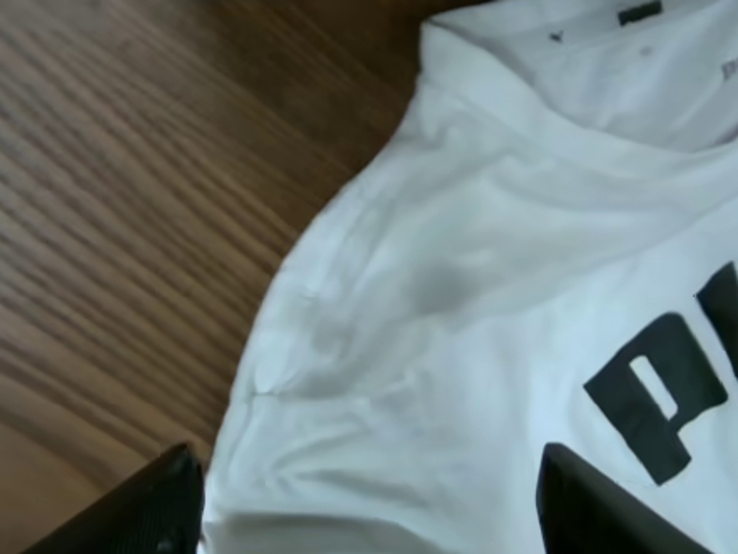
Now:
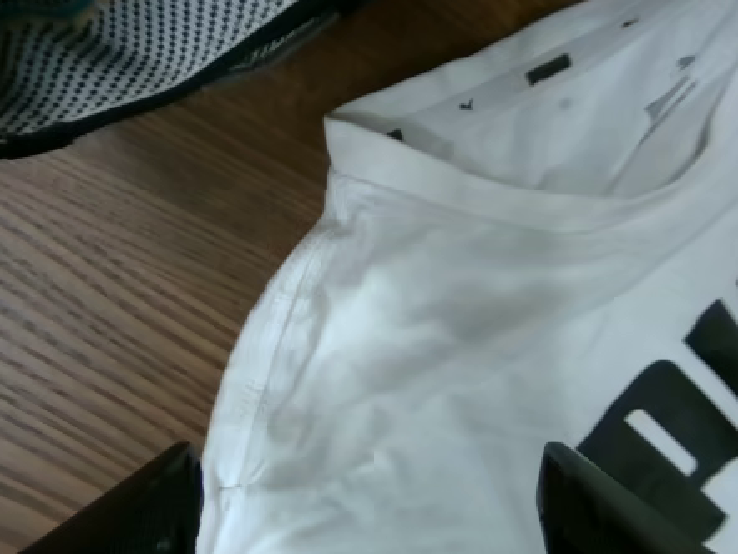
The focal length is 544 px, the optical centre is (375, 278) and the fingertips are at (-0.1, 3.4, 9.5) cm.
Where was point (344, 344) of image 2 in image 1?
[400, 261]
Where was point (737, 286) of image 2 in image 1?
out of view
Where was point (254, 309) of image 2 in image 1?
[321, 214]
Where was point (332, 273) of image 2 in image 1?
[409, 185]
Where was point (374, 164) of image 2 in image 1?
[470, 79]
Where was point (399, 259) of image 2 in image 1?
[471, 181]
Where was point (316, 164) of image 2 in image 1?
[401, 74]
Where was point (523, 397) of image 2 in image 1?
[550, 333]
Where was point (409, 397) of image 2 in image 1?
[451, 321]
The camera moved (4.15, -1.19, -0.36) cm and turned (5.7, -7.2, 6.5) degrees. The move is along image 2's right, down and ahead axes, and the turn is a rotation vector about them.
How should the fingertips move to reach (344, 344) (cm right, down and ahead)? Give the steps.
In image 1: (400, 261)
Lens distortion: small
With the camera's turn undone = (400, 261) rotated by (-5.7, 7.2, -6.5) degrees = (470, 309)
Disparity in x = 470 - 344 = 126 px
Pixels from centre = 470 - 375 = 95 px
Depth = (focal length * move right - pixels from centre * move ahead) / disparity = (544 * 4.15 - 95 * (-0.36)) / 126 = (2257.6 - (-34.2)) / 126 = 2291.8 / 126 = 18.2 cm
Right of the camera = (x - centre x) * depth / focal length = (344 - 375) * 18.2 / 544 = -1.0 cm
Down from the camera = (y - centre y) * depth / focal length = (344 - 278) * 18.2 / 544 = 2.2 cm
Offset = (right, down, depth) - fingertips = (-1.0, 2.2, 18.2) - (-0.1, 3.4, 9.5) = (-0.9, -1.2, 8.7) cm
If I closed now, would that point be between the fingertips? no
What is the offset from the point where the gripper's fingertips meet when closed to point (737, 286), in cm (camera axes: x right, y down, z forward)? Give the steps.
In image 1: out of view, so can't triangulate
Depth by eye ≈ 20.3 cm
Right of the camera ≈ 13.7 cm
Down from the camera ≈ 0.3 cm
Offset = (right, down, depth) - fingertips = (13.7, 0.3, 20.3) - (-0.1, 3.4, 9.5) = (13.8, -3.1, 10.8) cm
If I closed now, would that point be between the fingertips? no
